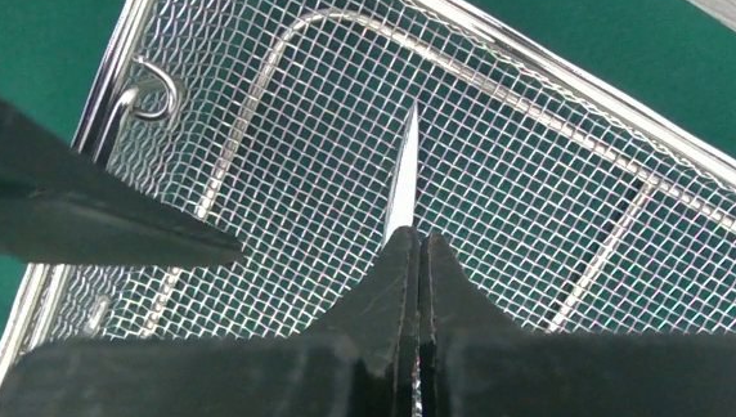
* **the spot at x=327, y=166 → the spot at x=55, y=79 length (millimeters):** 118
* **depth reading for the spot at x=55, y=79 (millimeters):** 241
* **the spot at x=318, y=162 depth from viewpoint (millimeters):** 232
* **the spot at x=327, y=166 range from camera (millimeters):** 230
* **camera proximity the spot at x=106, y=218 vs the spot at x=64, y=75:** spot at x=106, y=218
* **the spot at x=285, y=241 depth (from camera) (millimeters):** 243
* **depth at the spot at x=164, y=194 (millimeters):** 244
